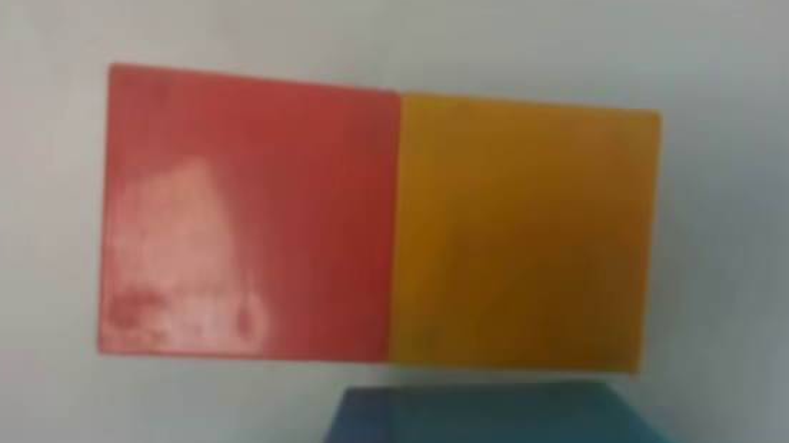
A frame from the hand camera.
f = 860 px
Q1. I'm curious how wide the orange cube is. [millimeters] Roughly is fine.
A1. 39 mm

Q2. Please report the distance between the lens and the orange cube. [millimeters] Roughly is fine.
A2. 127 mm

